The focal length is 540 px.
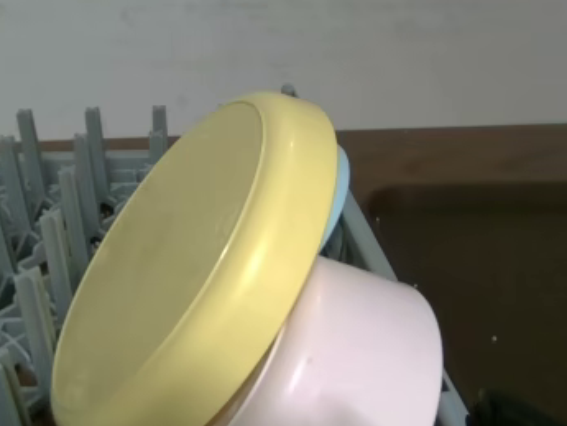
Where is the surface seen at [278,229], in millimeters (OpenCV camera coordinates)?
(-2, 5, 171)

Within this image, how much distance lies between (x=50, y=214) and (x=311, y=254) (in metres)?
0.171

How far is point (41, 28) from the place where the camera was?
0.522 metres

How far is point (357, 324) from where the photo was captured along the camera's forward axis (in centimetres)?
17.6

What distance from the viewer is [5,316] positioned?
31.6 centimetres

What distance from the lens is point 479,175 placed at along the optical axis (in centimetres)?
55.8

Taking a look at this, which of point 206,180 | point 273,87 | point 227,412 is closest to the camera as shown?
point 227,412

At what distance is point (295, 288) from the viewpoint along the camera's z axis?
0.552 ft

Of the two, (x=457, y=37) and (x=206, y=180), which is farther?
(x=457, y=37)

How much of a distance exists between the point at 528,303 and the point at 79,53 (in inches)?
18.49

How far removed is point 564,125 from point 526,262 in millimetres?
334

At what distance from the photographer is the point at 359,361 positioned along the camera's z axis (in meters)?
0.169

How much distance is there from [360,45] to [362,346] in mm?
485

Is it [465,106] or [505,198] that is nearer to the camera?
[505,198]

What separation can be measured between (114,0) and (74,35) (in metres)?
0.054

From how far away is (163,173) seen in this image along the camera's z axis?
27.9 cm

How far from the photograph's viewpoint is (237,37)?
56.6 cm

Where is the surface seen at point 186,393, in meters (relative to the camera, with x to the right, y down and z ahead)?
(-0.030, 0.057, 0.164)

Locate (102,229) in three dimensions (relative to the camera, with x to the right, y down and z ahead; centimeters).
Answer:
(-14.5, 1.3, 41.3)

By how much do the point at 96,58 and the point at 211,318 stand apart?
466 millimetres

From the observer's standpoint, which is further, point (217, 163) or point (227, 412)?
point (217, 163)

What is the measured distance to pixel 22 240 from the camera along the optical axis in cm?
38.4

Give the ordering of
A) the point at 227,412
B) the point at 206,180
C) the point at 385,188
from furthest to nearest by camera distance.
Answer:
the point at 385,188
the point at 206,180
the point at 227,412
